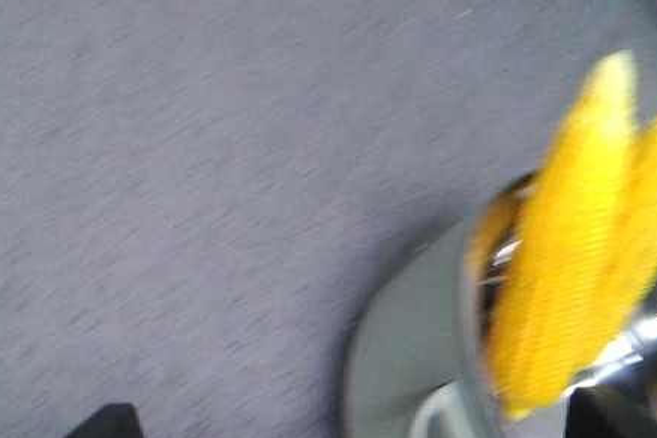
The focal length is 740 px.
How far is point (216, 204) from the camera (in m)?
0.460
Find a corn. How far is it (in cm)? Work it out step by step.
Position in the image: (566, 221)
Edge pixels: (517, 223), (608, 246)
Size in the image = √((608 - 517)² + (246 - 223)²) = 94 px
Real size ≈ 4.5 cm
Distance from the camera = focal length · real size / size in the image = 740 · 4.5 / 94 = 35.4 cm
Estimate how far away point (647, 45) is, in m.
0.817
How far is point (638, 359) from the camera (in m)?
0.468
